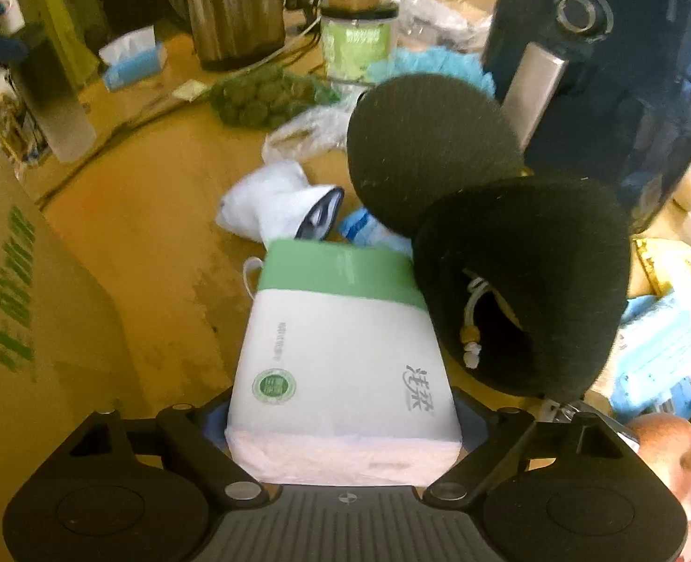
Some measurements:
- What is the distance between pixel [199, 419] and pixel [294, 128], measured point to point?
[A] 19.4 cm
[B] 30.4 cm
[C] 47.7 cm
- [B]
- Along the camera's viewing axis, how much farther is pixel [131, 271] than pixel [199, 419]?
[A] 32.6 cm
[B] 17.1 cm
[C] 9.0 cm
- [B]
- How far does the camera sit from pixel [110, 517]?
[A] 4.2 cm
[B] 15.2 cm
[C] 8.0 cm
- [A]
- Not the pixel distance, the real one: how far is pixel [610, 398] from pixel [206, 221]?
[A] 22.1 cm
[B] 54.1 cm
[C] 34.6 cm
- [C]
- How far is pixel [610, 398] from where the picture was taken?
[A] 17.7 cm
[B] 8.3 cm
- [A]
- Say the depth of pixel [146, 427].
[A] 3.7 cm
[B] 8.0 cm
[C] 2.5 cm
[D] 5.4 cm
- [B]
- Compute the depth of pixel [294, 128] in camera coordinates.
[A] 32.9 cm
[B] 327.0 cm
[C] 152.1 cm
[D] 70.7 cm
- [A]
